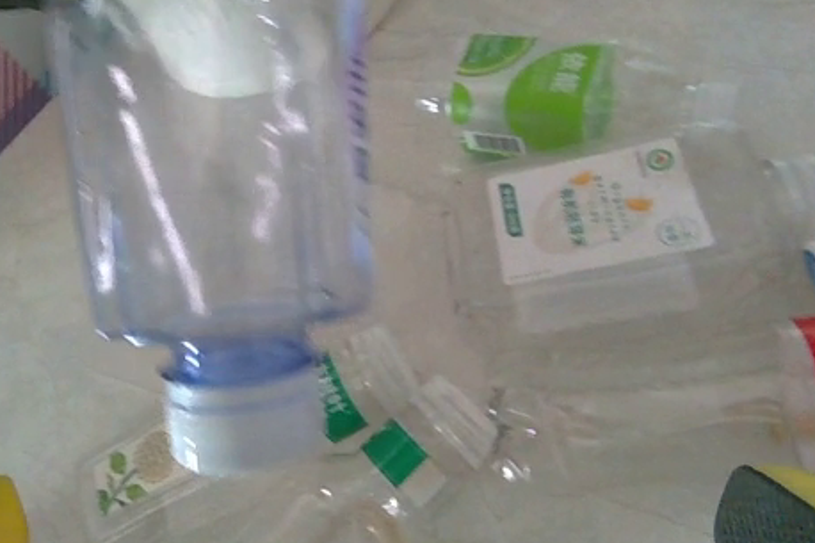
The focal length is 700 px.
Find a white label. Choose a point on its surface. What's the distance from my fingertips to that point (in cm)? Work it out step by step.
Where the fingertips would meet: at (371, 508), depth ≈ 9.3 cm
White label: at (600, 225), depth ≈ 30.6 cm
Ahead = object depth - fingertip depth = 30.6 - 9.3 = 21.3 cm
Right of the fingertips ≈ 10.4 cm
Down from the fingertips ≈ -4.4 cm
Total distance = √(ahead² + right² + down²) = √(21.3² + 10.4² + (-4.4)²) = 24.1 cm
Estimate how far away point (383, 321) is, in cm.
37.7
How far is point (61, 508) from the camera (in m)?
0.384
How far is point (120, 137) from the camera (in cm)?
12.7
